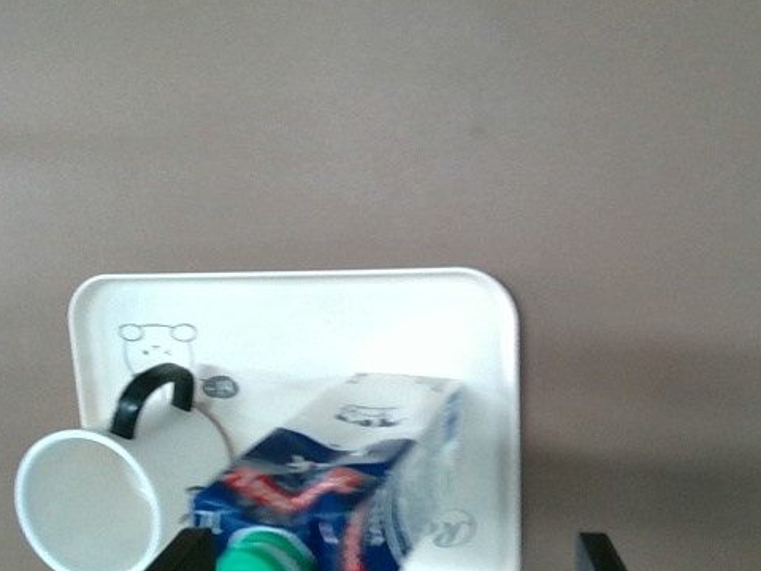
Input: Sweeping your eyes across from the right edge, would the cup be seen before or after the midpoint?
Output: after
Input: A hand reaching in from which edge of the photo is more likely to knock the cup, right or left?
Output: left
